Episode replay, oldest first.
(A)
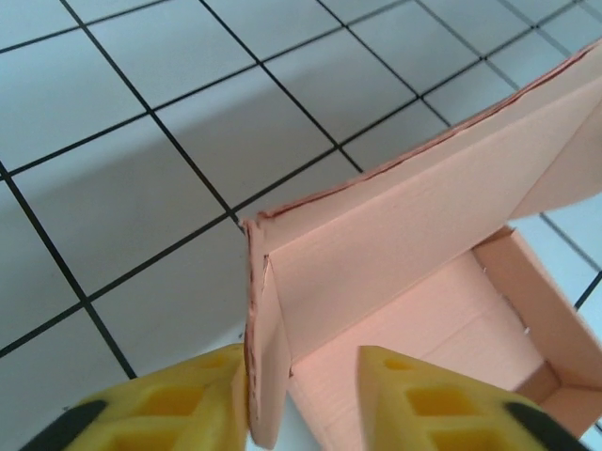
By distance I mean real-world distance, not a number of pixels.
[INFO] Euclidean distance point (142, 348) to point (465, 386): 7.2 inches
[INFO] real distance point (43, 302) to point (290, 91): 8.9 inches
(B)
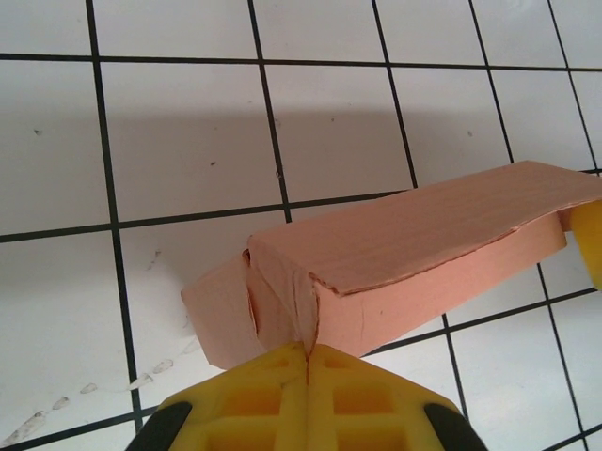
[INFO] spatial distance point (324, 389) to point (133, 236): 6.7 inches
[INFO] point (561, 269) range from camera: 11.8 inches
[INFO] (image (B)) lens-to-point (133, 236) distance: 8.1 inches
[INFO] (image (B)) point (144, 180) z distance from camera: 8.4 inches
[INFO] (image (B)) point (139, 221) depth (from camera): 8.2 inches
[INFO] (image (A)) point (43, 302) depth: 8.1 inches
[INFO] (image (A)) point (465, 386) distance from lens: 2.7 inches
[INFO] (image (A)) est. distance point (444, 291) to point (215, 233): 6.2 inches
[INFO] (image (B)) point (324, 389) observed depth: 2.7 inches
